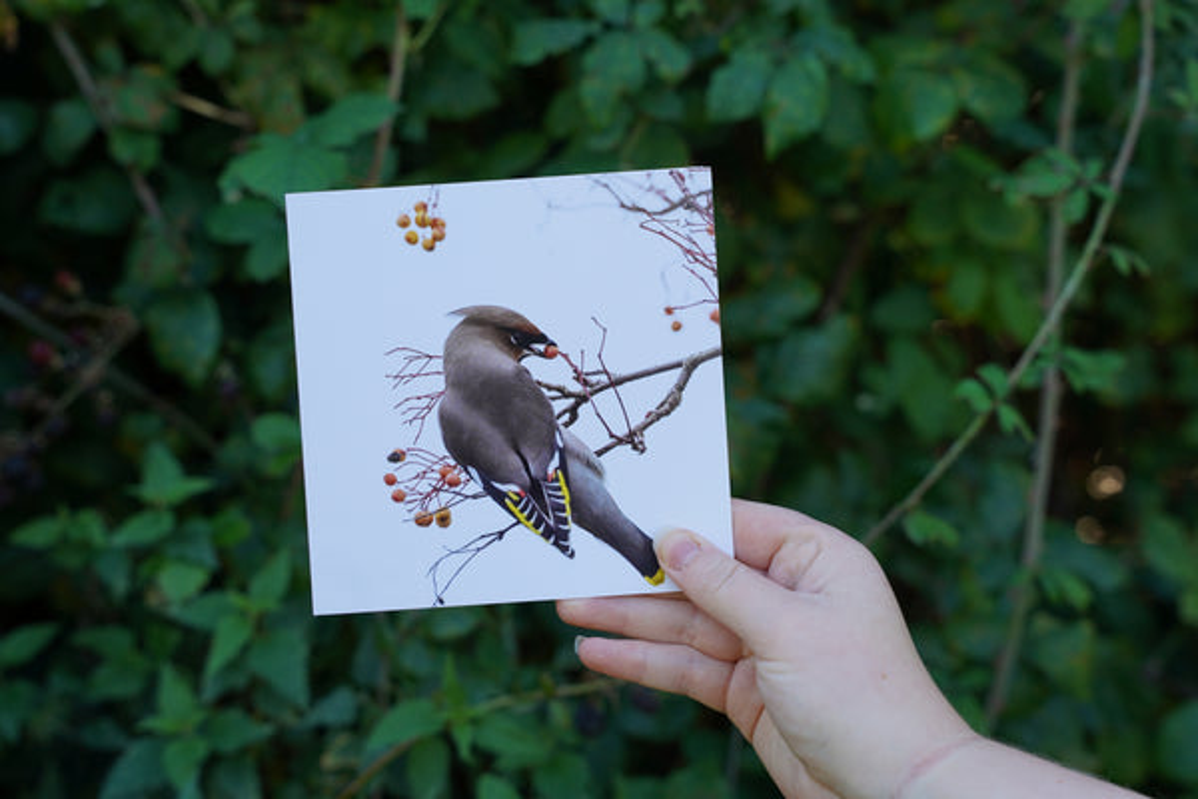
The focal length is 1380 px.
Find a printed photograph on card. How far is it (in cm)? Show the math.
Pixel: (508, 388)
Edge pixels: (312, 568), (711, 196)
Size in the image = √((711 − 312)² + (568 − 196)²) = 546 px
True size ≈ 18.5 cm
Distance = focal length × true size ÷ size in the image = 1380 × 18.5 ÷ 546 = 46.8 cm
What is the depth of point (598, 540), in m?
0.469
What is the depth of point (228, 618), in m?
0.546
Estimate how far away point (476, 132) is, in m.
0.652
